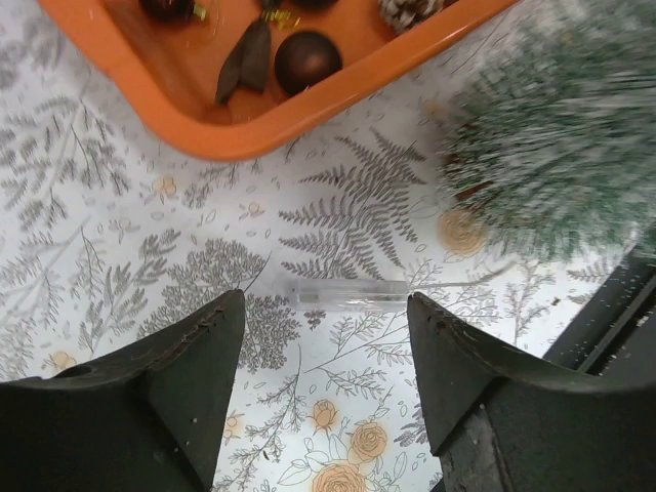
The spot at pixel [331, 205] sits 30.1 centimetres from the camera.
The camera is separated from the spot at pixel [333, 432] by 29.4 centimetres.
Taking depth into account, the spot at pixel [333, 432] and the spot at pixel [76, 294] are 21.2 centimetres apart.
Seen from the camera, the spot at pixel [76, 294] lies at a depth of 28.5 centimetres.
